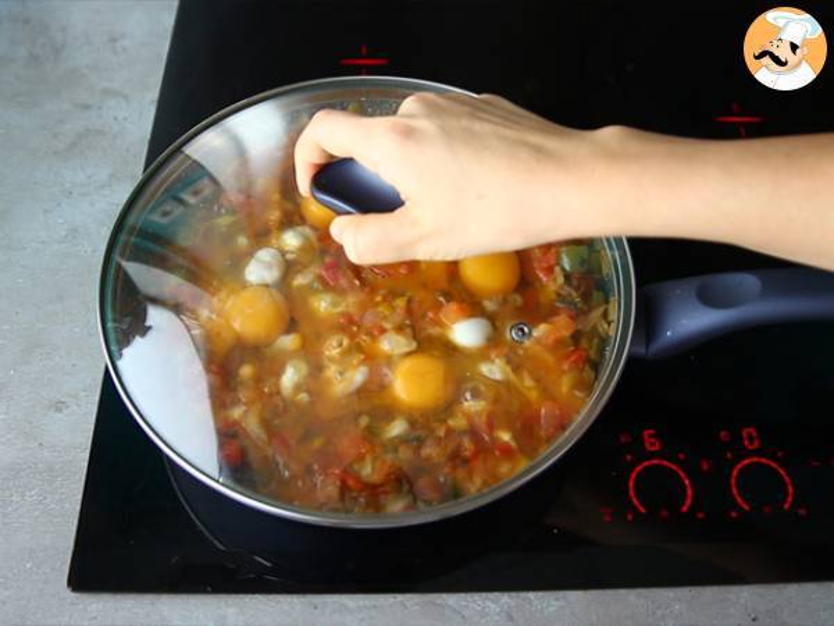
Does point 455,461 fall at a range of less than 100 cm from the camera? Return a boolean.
true
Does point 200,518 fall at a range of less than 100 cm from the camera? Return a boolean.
true
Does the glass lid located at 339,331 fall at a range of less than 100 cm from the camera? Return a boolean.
true
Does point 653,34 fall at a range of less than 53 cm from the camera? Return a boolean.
false
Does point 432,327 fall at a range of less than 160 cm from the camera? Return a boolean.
true
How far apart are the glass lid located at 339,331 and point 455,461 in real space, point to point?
Roughly 9.4 cm.
